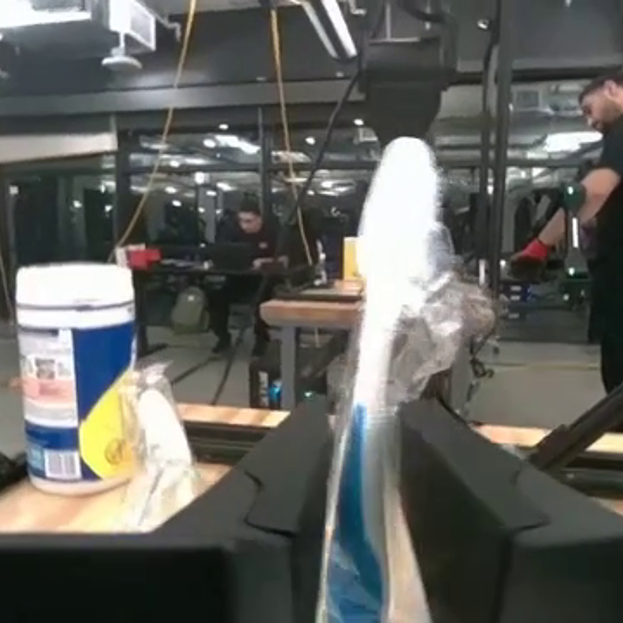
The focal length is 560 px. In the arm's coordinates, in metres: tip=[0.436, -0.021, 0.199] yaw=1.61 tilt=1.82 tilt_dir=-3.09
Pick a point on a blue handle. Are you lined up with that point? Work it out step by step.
Blue handle: pixel (385, 346)
Going straight down, the gripper lands at: (367, 414)
Offset right in the image ≈ 0.002 m
Offset up in the image ≈ -0.003 m
Image right, in the arm's axes = (cos(yaw), sin(yaw)) = (cos(1.61), sin(1.61)) = (-0.039, 0.999)
Image up, in the arm's axes = (-sin(yaw), cos(yaw)) = (-0.999, -0.039)
Move = offset right * image right + offset up * image up = 0.002 * (-0.039, 0.999) + (-0.003) * (-0.999, -0.039) = (0.003, 0.002) m
Target = tip + move = (0.436, -0.021) + (0.003, 0.002) = (0.439, -0.019) m
Distance to move = sqrt(0.003^2 + 0.002^2) = 0.004 m
Lined up (within 0.02 m)? 0.004 < 0.02, so yes
